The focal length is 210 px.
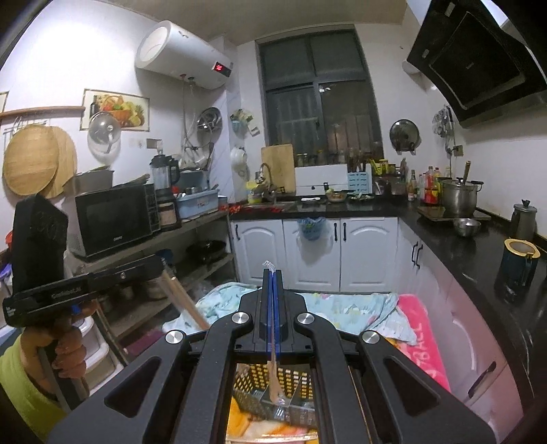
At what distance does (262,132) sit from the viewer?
6.465 ft

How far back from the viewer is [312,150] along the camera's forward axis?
1978mm

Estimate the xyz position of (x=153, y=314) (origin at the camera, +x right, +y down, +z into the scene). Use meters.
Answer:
(-0.618, 0.469, 0.904)

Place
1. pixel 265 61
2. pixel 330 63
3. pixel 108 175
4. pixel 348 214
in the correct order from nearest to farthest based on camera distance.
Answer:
1. pixel 108 175
2. pixel 348 214
3. pixel 330 63
4. pixel 265 61

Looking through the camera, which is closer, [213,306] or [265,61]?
[213,306]

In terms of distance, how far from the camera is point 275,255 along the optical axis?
1610 millimetres

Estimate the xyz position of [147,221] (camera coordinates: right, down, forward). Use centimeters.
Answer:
(-62.8, -1.4, 93.1)

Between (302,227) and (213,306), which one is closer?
(213,306)

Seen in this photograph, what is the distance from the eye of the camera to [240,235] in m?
1.667

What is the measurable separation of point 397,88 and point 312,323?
2.192 meters

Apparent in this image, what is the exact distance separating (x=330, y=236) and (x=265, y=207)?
573 mm

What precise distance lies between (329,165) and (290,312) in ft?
6.308

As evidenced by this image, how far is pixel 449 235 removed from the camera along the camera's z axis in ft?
2.090

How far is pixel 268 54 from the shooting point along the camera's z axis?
1.877 meters

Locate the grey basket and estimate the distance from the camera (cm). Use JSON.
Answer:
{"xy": [301, 379], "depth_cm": 30.3}

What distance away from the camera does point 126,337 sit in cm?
75.1

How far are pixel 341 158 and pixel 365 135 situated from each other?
343 millimetres

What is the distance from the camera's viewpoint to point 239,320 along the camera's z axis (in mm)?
77
